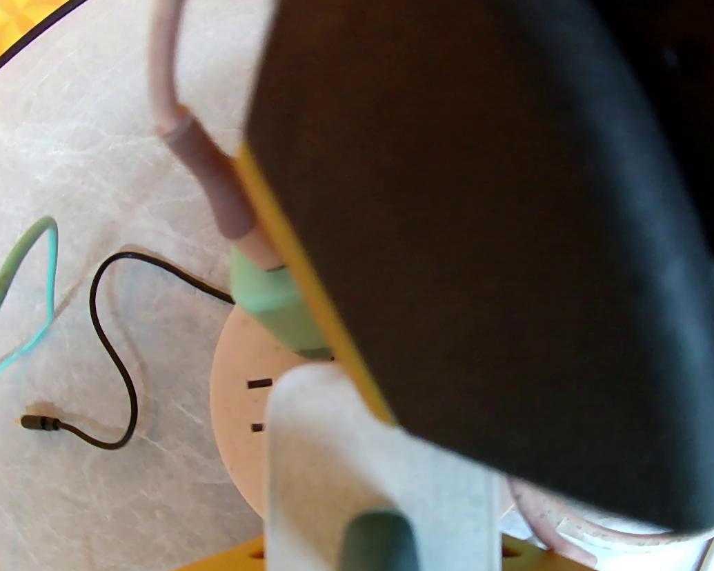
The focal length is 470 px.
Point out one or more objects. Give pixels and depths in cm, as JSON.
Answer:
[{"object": "white plug", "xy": [345, 454], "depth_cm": 5.6}]

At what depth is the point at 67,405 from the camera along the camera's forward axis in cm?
16.9

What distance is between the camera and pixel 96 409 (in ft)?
0.545

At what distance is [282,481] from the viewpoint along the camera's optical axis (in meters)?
0.056

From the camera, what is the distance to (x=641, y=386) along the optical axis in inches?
0.97

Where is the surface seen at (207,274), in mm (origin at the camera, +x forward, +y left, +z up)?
(174, 58, 5)

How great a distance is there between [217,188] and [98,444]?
0.148m

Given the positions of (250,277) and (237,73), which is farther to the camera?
(237,73)

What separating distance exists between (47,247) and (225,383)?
14.2 cm

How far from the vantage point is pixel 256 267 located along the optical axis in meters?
0.087

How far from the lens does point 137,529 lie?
151mm

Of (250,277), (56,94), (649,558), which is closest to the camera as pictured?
(250,277)

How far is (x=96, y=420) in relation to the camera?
165mm

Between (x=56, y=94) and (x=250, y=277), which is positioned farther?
(x=56, y=94)

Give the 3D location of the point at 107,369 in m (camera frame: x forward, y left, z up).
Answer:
(0.170, 0.105, -0.034)

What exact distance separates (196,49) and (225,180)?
19.2 centimetres

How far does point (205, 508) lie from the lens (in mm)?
150
